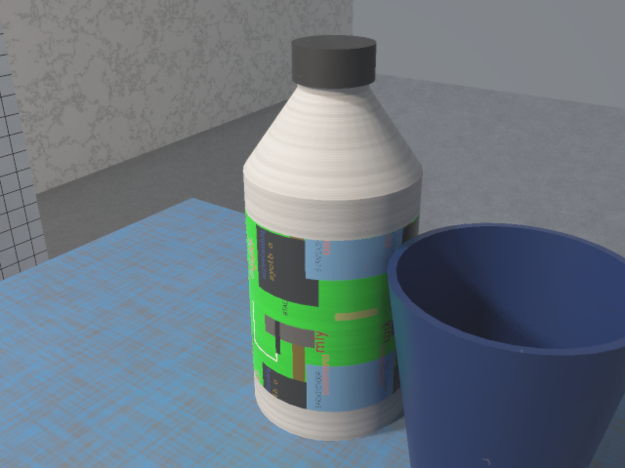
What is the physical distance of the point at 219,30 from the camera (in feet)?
12.16

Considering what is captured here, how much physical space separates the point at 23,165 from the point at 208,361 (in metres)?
0.42

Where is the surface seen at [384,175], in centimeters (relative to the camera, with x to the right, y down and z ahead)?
(2.5, -2.0, 22.6)

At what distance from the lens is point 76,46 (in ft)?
9.61

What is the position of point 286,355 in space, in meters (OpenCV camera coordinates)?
(-0.010, 0.047, 0.254)

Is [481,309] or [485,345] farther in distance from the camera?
[481,309]

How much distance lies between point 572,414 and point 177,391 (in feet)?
0.56

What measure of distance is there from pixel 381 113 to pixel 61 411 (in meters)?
0.18

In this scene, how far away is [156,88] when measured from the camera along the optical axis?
3399mm

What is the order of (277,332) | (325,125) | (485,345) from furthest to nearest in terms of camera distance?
(277,332) → (325,125) → (485,345)

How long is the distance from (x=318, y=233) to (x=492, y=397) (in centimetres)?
7.8

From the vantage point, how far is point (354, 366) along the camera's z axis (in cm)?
25.1

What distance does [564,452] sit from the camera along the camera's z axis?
7.91 inches

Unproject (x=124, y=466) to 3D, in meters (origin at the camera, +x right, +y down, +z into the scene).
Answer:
(-0.073, 0.090, 0.254)

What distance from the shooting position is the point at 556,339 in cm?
25.0

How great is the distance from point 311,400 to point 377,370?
0.094 ft

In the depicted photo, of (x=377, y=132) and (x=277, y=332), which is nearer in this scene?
(x=377, y=132)

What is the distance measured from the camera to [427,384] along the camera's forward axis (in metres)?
0.20

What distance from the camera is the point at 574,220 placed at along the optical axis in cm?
264.8

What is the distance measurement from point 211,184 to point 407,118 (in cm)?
151.6

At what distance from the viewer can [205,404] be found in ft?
0.94

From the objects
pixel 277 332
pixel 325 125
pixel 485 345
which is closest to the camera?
pixel 485 345
